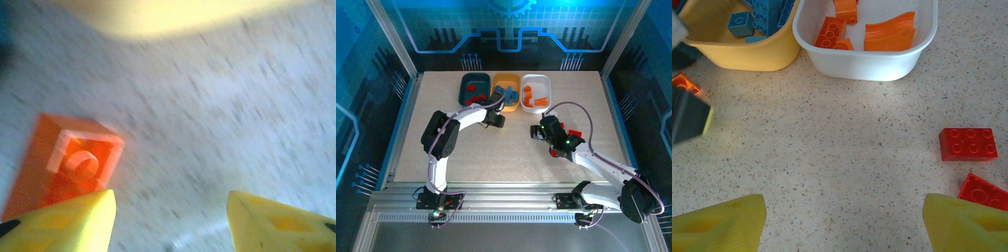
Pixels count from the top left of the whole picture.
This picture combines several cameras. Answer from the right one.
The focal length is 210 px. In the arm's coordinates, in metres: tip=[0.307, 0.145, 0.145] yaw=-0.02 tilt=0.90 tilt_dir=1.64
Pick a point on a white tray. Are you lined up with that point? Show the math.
White tray: pixel (866, 65)
Where the gripper would land if lowered vertically: (857, 215)
Error right in the image ≈ 0.018 m
Error up in the image ≈ 0.153 m
Image right, in the arm's axes = (cos(yaw), sin(yaw)) = (cos(-0.02), sin(-0.02)) = (1.000, -0.020)
Image up, in the arm's axes = (-sin(yaw), cos(yaw)) = (0.020, 1.000)
Move = error right × image right + error up × image up = 0.018 × (1.000, -0.020) + 0.153 × (0.020, 1.000) = (0.021, 0.153) m
Target = tip + move = (0.307, 0.145) + (0.021, 0.153) = (0.328, 0.298) m
Distance to move = √(0.021² + 0.153²) = 0.154 m
Lined up (within 0.02 m)? 0.154 ≥ 0.02, so no
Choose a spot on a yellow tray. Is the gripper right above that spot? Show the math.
Yellow tray: pixel (740, 55)
Where the gripper would land if lowered vertically: (857, 215)
Error right in the image ≈ -0.138 m
Error up in the image ≈ 0.185 m
Image right, in the arm's axes = (cos(yaw), sin(yaw)) = (cos(-0.02), sin(-0.02)) = (1.000, -0.020)
Image up, in the arm's axes = (-sin(yaw), cos(yaw)) = (0.020, 1.000)
Move = error right × image right + error up × image up = -0.138 × (1.000, -0.020) + 0.185 × (0.020, 1.000) = (-0.134, 0.188) m
Target = tip + move = (0.307, 0.145) + (-0.134, 0.188) = (0.173, 0.333) m
Distance to move = √((-0.134)² + 0.188²) = 0.231 m
Lined up (within 0.02 m)? 0.231 ≥ 0.02, so no
